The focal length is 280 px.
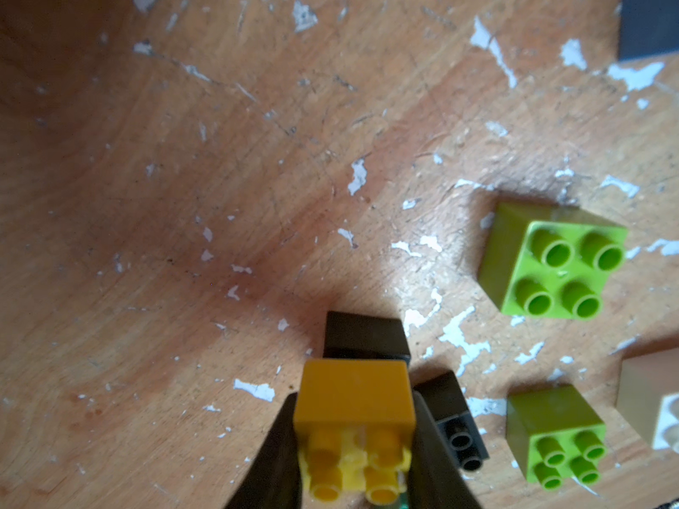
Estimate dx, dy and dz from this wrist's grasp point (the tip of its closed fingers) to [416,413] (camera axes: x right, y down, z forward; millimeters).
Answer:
(18, -6, -15)

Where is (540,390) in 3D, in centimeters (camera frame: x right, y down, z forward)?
(9.6, 6.1, 13.4)

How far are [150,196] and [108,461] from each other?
0.465ft

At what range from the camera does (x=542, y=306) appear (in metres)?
0.09

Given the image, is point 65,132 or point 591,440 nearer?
point 65,132

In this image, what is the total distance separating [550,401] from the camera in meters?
0.13

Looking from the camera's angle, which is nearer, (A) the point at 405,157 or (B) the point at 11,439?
(A) the point at 405,157

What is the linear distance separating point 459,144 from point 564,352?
0.10 m

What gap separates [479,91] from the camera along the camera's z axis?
0.09 meters

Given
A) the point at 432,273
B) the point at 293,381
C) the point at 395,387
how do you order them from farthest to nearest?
the point at 293,381, the point at 432,273, the point at 395,387

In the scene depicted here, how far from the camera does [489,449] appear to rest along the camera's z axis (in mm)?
153

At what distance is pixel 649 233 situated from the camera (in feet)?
0.34

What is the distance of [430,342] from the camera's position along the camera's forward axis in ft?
0.41

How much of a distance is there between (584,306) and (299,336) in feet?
0.34

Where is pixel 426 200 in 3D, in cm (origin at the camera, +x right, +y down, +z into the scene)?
(3.1, -1.8, 9.9)

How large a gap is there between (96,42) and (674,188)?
0.631 ft

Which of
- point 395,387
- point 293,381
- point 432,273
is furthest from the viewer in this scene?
point 293,381

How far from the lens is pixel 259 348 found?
0.411 feet

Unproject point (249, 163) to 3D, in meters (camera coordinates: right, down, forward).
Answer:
(-0.029, -0.028, 0.094)

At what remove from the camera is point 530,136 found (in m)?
0.09

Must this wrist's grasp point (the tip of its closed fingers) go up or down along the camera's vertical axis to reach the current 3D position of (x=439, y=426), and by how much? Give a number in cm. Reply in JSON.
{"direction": "down", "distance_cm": 1.7}

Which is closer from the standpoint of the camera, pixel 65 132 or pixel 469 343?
pixel 65 132

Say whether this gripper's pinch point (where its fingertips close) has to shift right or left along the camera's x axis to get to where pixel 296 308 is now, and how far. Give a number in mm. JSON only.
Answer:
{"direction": "left", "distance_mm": 21}

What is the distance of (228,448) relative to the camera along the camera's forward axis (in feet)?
0.50

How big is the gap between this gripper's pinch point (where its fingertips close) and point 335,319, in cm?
3.0

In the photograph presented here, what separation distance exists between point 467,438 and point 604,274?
0.08 m

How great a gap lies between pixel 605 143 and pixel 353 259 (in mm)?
93
